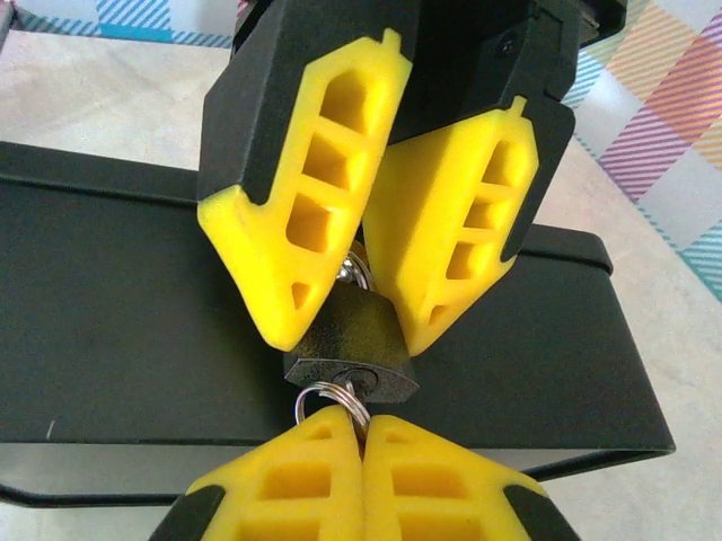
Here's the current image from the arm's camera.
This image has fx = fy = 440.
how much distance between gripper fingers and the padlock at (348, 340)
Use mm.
21mm
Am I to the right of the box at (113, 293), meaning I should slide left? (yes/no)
Yes
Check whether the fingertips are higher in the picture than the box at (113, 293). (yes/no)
No
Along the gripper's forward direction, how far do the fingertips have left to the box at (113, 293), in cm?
3.3cm
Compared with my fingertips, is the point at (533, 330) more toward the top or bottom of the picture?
Top
